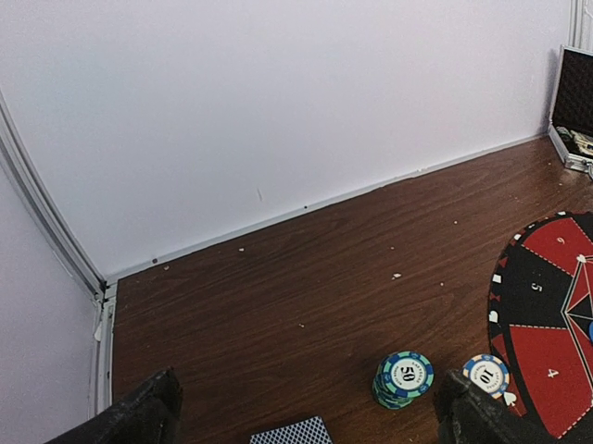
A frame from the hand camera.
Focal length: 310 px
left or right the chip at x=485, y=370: right
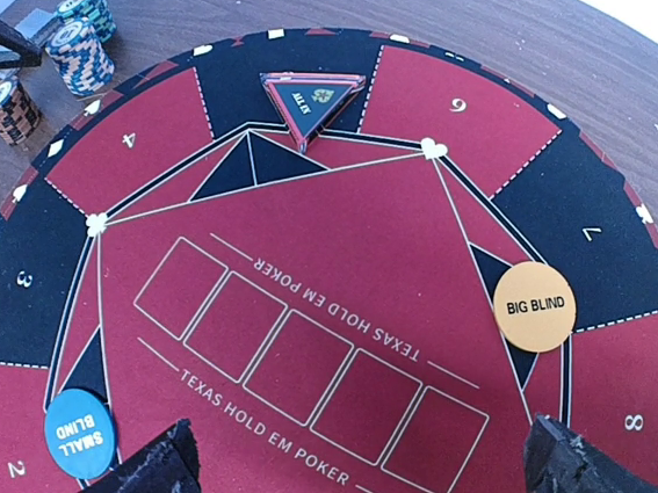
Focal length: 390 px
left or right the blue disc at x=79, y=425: left
